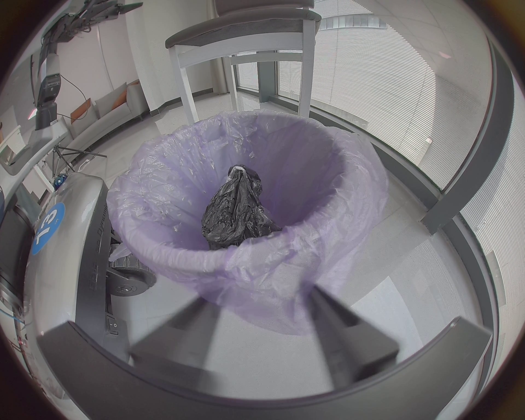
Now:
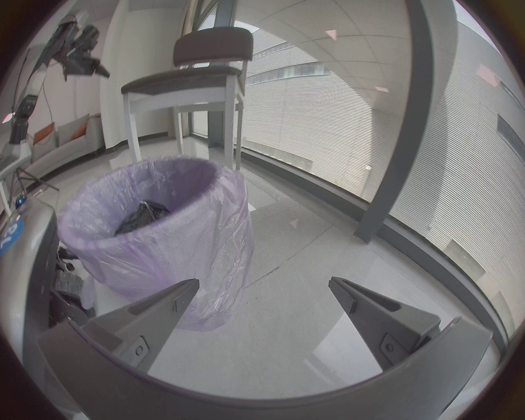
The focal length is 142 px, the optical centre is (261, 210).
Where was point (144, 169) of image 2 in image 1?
[216, 126]
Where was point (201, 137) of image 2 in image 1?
[251, 91]
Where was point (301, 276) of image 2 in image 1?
[369, 256]
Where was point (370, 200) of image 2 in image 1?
[440, 186]
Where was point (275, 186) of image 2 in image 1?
hidden
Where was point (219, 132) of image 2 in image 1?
[271, 85]
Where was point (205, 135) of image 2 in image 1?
[255, 89]
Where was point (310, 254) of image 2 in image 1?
[380, 235]
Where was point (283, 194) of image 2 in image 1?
hidden
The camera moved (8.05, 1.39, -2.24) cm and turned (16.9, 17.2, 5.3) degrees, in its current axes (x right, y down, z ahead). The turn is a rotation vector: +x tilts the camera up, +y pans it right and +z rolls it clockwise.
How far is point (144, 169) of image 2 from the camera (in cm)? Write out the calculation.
Match in image 1: (216, 126)
Lens distortion: too large to triangulate
Estimated depth ≈ 20.9 cm
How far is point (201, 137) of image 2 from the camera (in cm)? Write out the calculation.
Match in image 1: (251, 91)
Lens distortion: too large to triangulate
Estimated depth ≈ 168.6 cm
